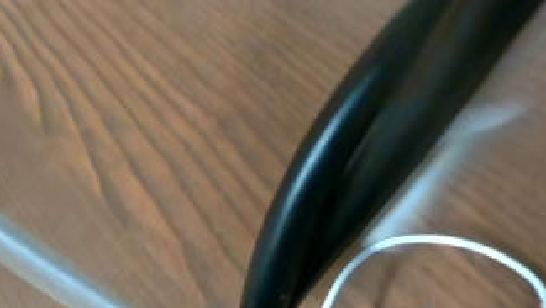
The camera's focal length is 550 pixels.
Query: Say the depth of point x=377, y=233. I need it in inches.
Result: Point x=377, y=233 sits about 9.1 in away.
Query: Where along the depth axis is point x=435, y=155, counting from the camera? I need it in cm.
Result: Estimated at 24.1 cm.
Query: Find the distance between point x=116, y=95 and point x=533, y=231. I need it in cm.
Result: About 22.1 cm apart.
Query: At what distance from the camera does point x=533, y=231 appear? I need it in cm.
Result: Around 21.5 cm.
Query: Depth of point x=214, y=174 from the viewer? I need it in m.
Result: Around 0.266 m.
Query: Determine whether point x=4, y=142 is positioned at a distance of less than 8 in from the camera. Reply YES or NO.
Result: NO
